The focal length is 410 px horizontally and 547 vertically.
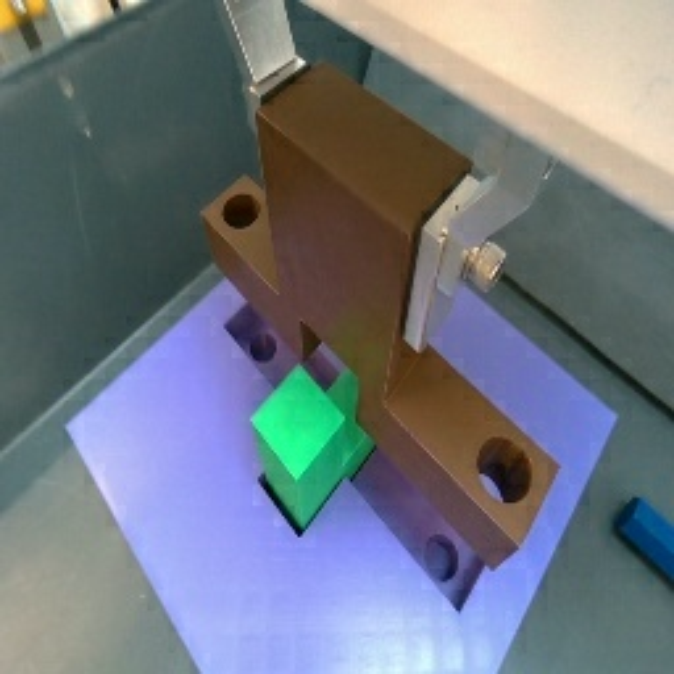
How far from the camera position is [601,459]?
28.6 centimetres

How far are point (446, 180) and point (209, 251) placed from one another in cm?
27.9

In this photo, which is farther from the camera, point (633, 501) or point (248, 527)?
point (633, 501)

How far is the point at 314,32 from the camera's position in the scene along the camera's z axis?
347mm

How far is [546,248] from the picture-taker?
1.078 feet

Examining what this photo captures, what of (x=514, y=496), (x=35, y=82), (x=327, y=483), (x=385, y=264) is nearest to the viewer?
(x=385, y=264)

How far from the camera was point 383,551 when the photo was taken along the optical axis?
20.8 centimetres

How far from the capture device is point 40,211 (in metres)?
0.254

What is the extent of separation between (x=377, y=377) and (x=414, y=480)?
0.045 meters

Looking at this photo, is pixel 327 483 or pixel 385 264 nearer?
pixel 385 264

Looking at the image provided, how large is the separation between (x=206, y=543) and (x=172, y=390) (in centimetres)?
7.3

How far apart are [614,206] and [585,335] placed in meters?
0.075

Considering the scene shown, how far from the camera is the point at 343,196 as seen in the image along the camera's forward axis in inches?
4.47

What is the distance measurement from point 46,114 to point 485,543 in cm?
29.0

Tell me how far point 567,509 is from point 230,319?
21.3 cm

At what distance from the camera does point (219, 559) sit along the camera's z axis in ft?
0.673

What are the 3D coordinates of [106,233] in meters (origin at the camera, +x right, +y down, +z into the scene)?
(-0.157, -0.055, 0.287)

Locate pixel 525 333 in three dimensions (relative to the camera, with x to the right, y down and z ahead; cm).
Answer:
(15.8, -0.2, 33.0)

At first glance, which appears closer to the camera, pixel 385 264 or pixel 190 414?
pixel 385 264

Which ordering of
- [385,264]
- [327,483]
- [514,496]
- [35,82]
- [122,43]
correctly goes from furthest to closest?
[122,43], [35,82], [327,483], [514,496], [385,264]

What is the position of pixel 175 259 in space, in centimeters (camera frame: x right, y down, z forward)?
(-12.5, -4.7, 33.1)

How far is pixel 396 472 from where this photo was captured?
0.805 ft

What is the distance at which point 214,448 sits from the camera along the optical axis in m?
0.230
